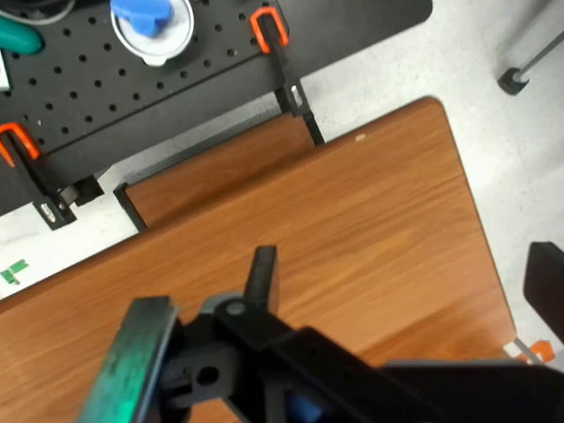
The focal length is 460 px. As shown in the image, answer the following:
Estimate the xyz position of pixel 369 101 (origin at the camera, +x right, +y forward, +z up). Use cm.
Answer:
(23.1, 119.3, 29.2)

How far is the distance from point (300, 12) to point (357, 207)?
0.208m

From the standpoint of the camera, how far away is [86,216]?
1.232 meters

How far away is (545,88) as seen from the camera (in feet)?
4.015

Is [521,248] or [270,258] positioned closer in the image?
[270,258]

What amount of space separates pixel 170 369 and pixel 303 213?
38.0 centimetres

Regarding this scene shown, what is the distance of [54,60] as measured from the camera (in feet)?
1.468

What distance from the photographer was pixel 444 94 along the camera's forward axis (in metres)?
1.203

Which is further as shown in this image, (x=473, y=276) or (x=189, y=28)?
(x=473, y=276)

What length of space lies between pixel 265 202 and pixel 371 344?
0.225 m

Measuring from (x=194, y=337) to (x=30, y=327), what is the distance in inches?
17.54

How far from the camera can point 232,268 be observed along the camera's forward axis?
1.613 feet

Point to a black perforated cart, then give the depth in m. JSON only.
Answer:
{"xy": [111, 112], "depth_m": 0.465}

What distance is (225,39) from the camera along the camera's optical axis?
17.92 inches

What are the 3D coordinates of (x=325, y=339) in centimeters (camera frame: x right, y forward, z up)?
(0.9, 9.5, -2.7)

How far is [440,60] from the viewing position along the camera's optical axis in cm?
117.5

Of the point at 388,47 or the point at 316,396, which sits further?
the point at 388,47

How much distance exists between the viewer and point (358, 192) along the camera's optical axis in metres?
0.480
